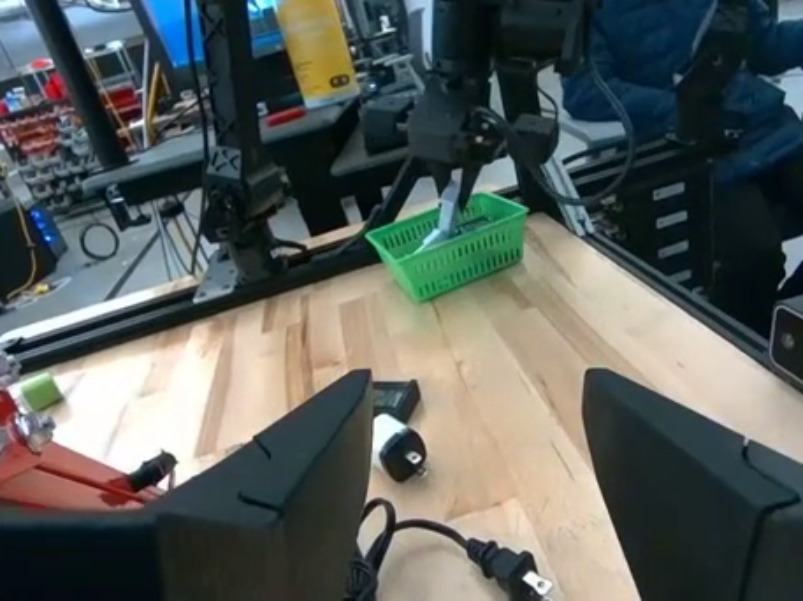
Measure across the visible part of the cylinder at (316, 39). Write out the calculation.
Real size: about 10.1 cm
Edges: (287, 48), (343, 32)
Size in pixels = sqrt((343 - 287)^2 + (48 - 32)^2) = 58 px
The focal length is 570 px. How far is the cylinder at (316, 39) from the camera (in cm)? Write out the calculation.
Depth = focal length * real size / size in pixels = 570 * 10.1 / 58 = 99.3 cm
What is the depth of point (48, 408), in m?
0.571
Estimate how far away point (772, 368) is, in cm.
36.4
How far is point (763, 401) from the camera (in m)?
0.347
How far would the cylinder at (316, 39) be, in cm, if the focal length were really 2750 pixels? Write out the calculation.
Depth = focal length * real size / size in pixels = 2750 * 10.1 / 58 = 478.9 cm
